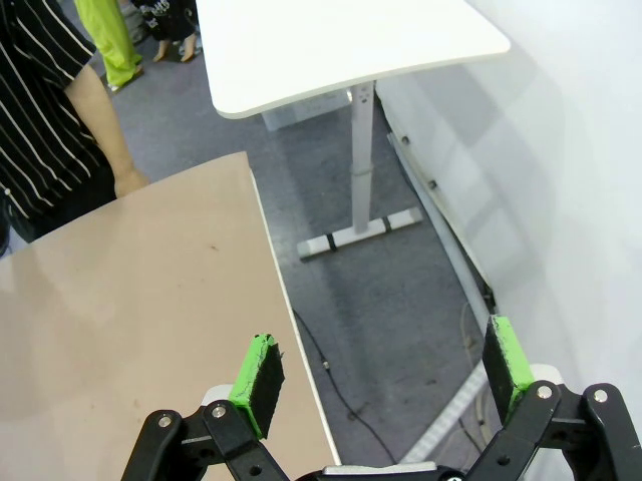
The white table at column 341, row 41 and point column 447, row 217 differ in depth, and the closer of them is the white table at column 341, row 41.
